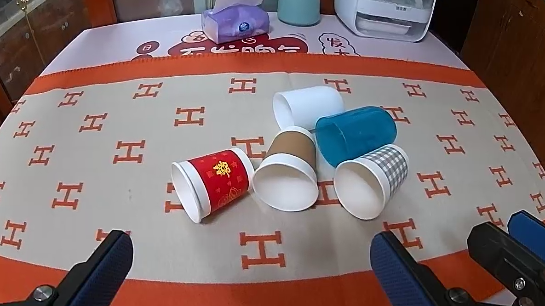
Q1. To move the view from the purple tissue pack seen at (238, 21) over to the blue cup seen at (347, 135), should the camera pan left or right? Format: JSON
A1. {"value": "right"}

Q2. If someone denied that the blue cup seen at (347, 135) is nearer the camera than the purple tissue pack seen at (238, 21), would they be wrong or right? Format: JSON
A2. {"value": "wrong"}

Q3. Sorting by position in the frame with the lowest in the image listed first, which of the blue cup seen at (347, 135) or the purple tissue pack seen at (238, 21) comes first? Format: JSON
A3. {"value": "the blue cup"}

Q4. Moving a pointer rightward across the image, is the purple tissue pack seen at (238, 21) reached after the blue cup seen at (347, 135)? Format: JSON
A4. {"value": "no"}

